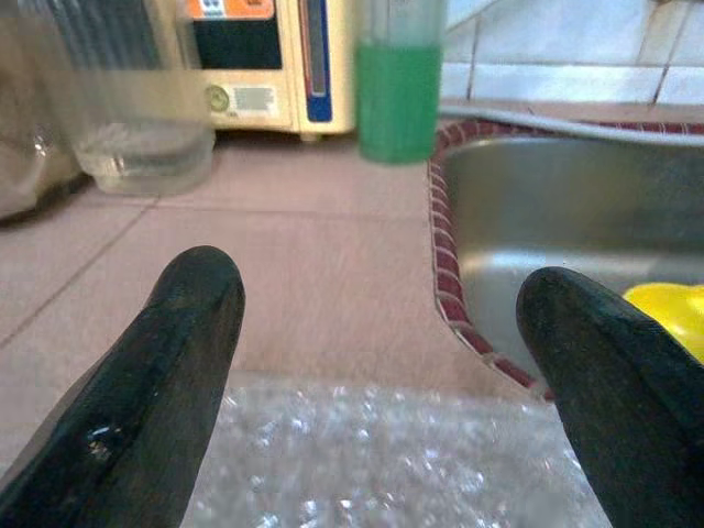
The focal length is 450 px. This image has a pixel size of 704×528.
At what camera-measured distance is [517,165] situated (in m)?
0.42

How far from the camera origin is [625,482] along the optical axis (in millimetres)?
70

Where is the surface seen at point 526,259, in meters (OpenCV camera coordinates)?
(0.183, -0.004, 0.469)

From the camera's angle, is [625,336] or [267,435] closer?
[625,336]

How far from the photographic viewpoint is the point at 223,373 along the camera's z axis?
88 millimetres

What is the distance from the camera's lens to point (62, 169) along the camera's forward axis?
0.921 feet

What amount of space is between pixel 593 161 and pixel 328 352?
1.163ft

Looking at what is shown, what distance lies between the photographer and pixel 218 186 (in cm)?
31.2

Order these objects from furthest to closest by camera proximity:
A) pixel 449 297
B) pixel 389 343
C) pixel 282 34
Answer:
pixel 282 34 → pixel 449 297 → pixel 389 343

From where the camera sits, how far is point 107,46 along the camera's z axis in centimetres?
26.1

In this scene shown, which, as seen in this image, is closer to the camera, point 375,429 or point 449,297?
point 375,429

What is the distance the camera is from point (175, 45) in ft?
0.95

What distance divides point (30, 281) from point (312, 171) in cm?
18.8

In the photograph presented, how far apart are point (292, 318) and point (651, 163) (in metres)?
0.39

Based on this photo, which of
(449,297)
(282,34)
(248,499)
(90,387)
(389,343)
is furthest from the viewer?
(282,34)

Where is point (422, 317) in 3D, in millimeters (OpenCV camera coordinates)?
(31, 25, 200)

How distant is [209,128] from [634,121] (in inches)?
15.39

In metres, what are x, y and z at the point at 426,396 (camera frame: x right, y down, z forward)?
(0.023, 0.043, 0.144)

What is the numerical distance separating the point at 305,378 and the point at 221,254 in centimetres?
8.0

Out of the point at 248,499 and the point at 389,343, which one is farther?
the point at 389,343

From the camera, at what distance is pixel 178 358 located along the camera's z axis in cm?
6.7

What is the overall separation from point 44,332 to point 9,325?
20 mm

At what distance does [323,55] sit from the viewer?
0.30 meters
